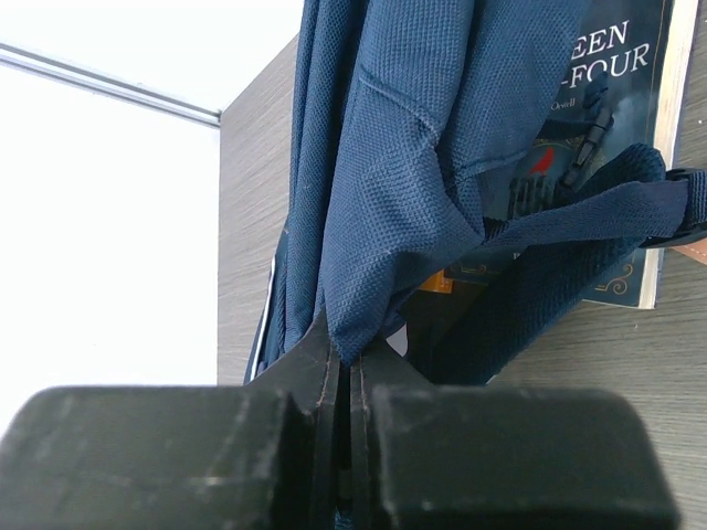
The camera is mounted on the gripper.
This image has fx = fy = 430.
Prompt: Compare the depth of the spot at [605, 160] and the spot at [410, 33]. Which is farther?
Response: spot at [605, 160]

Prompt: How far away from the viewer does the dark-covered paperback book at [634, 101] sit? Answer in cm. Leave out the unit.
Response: 23.9

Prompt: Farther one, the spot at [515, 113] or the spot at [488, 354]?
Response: spot at [488, 354]

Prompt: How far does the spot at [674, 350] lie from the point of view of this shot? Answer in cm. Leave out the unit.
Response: 23.6

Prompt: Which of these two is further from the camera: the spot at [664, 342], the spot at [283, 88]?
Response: spot at [283, 88]

